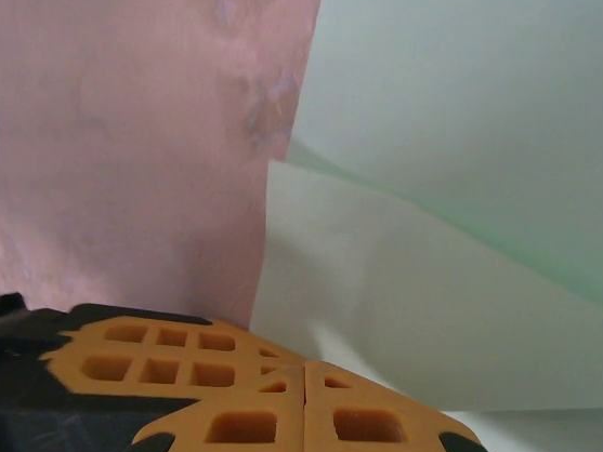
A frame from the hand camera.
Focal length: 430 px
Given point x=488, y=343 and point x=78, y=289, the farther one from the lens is point x=78, y=289.
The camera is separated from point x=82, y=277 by 192 millimeters.
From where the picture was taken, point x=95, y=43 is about 147 millimeters away.
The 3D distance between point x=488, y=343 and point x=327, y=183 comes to 49 millimeters.
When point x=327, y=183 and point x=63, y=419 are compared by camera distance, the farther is point x=327, y=183.
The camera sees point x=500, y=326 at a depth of 83 millimeters.
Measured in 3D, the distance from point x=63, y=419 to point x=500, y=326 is 85 millimeters.
